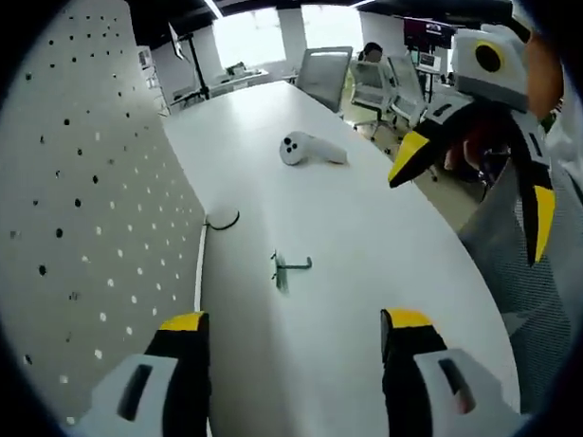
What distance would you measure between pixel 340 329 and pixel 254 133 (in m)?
0.537

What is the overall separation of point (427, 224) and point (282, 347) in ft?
0.803

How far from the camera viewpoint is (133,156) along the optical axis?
13.6 cm

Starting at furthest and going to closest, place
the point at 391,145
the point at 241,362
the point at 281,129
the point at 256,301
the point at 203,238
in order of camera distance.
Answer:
1. the point at 391,145
2. the point at 281,129
3. the point at 203,238
4. the point at 256,301
5. the point at 241,362

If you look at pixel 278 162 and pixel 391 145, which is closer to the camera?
pixel 278 162

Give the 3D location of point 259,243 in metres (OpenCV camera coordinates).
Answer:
(-0.043, 0.032, 0.262)

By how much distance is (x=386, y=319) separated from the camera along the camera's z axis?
0.092 metres

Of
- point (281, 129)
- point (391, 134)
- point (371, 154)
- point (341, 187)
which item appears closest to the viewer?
point (341, 187)

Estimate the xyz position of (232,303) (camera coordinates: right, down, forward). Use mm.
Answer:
(-67, 96, 206)

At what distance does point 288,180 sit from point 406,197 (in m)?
0.201

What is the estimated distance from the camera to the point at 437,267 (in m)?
0.192

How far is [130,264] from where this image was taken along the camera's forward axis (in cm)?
11.5

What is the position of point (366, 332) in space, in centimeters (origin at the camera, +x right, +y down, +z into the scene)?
(7.3, 11.1, 16.4)

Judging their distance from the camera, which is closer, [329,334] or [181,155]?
[329,334]

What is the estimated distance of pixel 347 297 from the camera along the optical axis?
19.4 cm

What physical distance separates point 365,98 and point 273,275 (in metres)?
2.136

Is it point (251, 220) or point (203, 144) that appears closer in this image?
point (251, 220)

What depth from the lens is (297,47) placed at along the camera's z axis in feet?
12.803

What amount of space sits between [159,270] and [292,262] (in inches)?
5.84

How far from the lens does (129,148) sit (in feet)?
0.427

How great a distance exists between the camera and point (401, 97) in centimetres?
124.2

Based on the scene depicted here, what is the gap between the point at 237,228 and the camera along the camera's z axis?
11.24 inches

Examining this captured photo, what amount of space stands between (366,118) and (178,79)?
4.180 meters
